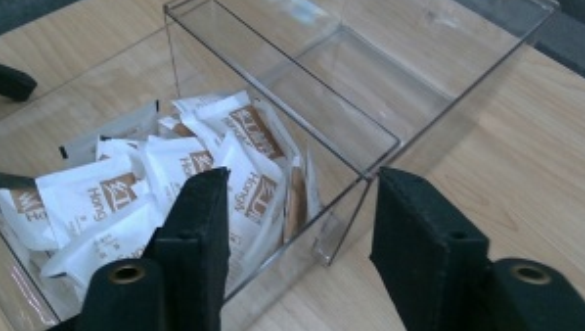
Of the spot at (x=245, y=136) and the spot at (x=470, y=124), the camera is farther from the spot at (x=470, y=124).
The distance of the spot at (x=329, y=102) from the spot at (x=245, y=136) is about 6.4 cm.
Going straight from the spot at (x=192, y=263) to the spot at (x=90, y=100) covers 22.9 cm.
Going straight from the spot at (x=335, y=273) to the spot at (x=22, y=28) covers 34.8 cm.
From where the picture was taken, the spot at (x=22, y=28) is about 37.2 cm away.
